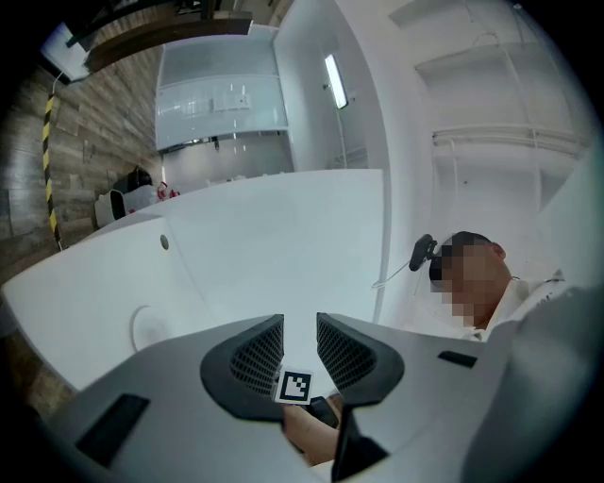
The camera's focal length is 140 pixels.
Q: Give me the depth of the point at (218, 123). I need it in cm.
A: 208.0
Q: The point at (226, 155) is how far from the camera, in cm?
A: 240.1
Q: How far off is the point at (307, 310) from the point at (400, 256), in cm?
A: 122.7
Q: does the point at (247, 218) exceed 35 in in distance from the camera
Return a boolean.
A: false
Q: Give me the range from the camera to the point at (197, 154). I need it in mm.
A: 2158
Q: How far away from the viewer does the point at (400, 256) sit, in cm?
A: 144.4
